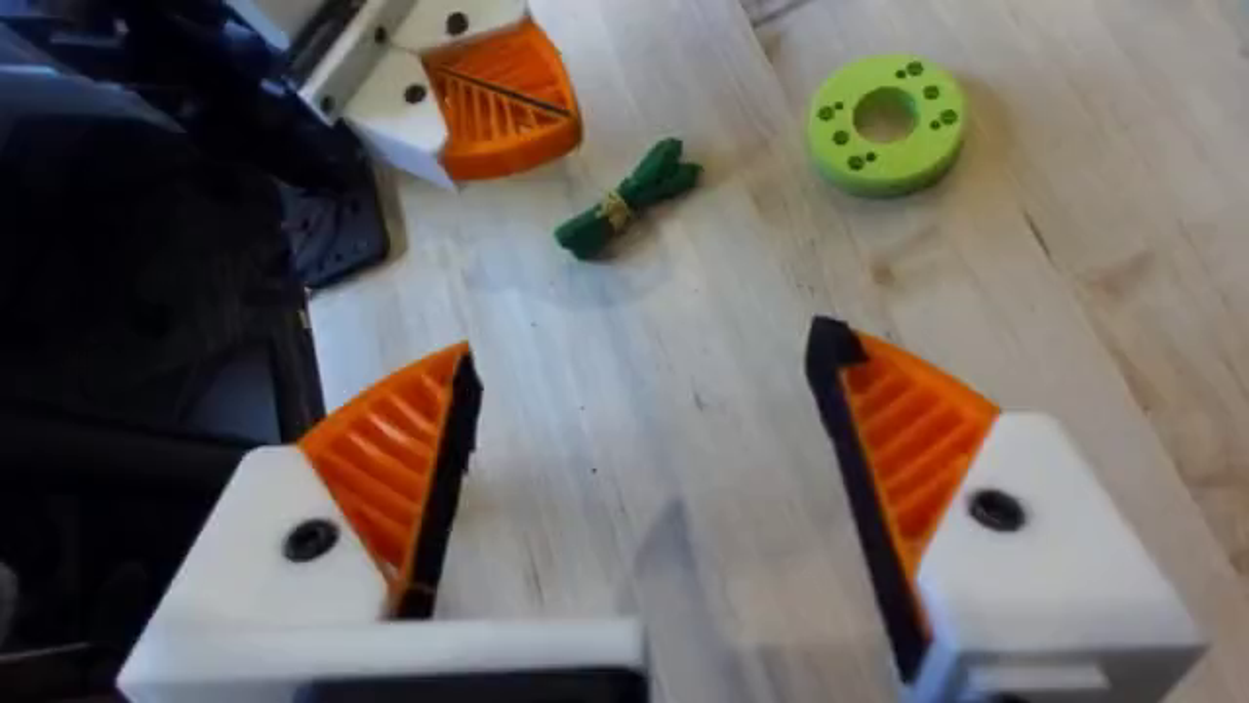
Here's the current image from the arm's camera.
Operator: Let's figure out how wide the round green disc is.
[A] 9.0 cm
[B] 18.0 cm
[C] 36.0 cm
[D] 4.5 cm
Robot: A
Operator: Need depth of the round green disc from the camera.
[A] 45.1 cm
[B] 78.4 cm
Robot: A
